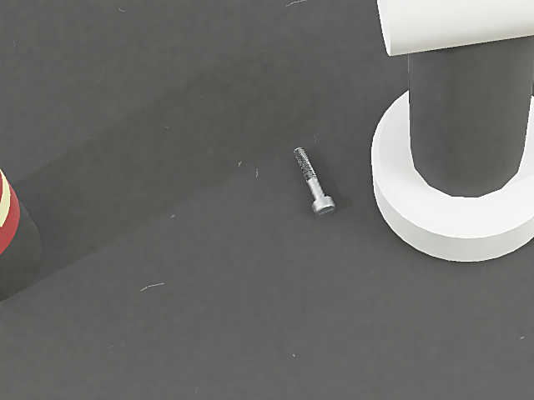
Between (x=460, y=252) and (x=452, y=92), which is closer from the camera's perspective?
(x=452, y=92)

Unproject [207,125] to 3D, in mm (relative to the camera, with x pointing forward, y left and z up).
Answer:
(672, 33, 41)

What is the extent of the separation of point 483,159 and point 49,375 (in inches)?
9.51

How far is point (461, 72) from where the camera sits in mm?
499

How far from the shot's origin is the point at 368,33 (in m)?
0.689

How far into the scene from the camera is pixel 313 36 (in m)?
0.692

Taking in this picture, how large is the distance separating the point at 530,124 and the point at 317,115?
0.393 ft

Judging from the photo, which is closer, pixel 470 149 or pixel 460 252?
pixel 470 149

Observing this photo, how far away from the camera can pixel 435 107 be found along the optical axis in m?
0.533

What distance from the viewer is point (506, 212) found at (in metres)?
0.587

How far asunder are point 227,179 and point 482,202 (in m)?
0.142

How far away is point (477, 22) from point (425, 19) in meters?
0.020

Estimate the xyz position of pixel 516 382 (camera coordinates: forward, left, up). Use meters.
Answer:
(0.583, -0.120, -0.088)

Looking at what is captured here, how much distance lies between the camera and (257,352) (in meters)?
0.606

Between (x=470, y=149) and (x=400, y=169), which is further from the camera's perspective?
(x=400, y=169)

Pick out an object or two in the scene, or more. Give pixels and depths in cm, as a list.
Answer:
- bolt [321,201]: 62.9 cm

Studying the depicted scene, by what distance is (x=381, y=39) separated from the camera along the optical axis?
68.6 centimetres

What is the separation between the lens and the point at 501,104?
0.523m
